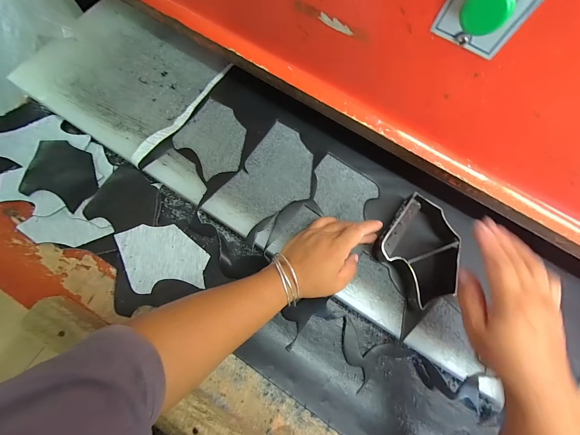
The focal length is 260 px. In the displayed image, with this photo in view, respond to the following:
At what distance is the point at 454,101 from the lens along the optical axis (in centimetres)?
29.1

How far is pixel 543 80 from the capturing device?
0.231m

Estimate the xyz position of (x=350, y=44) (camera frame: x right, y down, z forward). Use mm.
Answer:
(69, -198, 299)

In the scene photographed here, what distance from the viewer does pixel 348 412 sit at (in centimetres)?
34.3

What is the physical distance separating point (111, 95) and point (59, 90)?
0.079 meters

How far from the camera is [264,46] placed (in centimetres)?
36.5

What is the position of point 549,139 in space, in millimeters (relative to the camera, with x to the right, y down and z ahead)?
(268, -80, 270)

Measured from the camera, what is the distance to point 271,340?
0.366 metres

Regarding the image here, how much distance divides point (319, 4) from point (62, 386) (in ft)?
1.310

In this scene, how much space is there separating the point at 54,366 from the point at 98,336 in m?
0.031

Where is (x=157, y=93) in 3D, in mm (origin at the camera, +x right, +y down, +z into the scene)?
(-217, -204, 432)

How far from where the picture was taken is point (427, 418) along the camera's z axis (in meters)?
0.353

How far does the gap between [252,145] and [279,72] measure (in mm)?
112

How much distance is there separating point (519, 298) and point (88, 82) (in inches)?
25.09

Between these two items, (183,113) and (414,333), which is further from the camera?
(183,113)

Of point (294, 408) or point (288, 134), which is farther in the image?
point (288, 134)

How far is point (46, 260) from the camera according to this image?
14.37 inches

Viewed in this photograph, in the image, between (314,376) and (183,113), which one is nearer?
(314,376)

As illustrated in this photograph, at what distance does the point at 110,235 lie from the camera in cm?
38.1

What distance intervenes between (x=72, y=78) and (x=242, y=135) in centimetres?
28.9

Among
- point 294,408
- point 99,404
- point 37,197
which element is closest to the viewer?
point 99,404

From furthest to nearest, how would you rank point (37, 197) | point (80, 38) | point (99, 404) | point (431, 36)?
1. point (80, 38)
2. point (37, 197)
3. point (431, 36)
4. point (99, 404)

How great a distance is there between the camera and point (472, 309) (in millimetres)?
261
